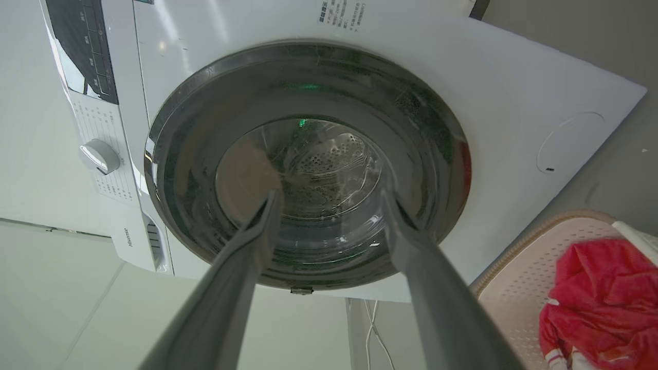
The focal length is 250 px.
Operator: Does the spot at column 371, row 303 lie farther from the camera than the spot at column 290, row 275?
Robot: Yes
Operator: Locate the basket with one point. It may not be in the frame, in which case answer NOT_FOUND.
Robot: column 529, row 257
Operator: What is the distance between the camera and the spot at column 152, row 260? (Unit: cm) Just the number.
Robot: 55.1
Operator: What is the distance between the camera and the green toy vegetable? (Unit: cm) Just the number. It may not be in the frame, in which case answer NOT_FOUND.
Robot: NOT_FOUND
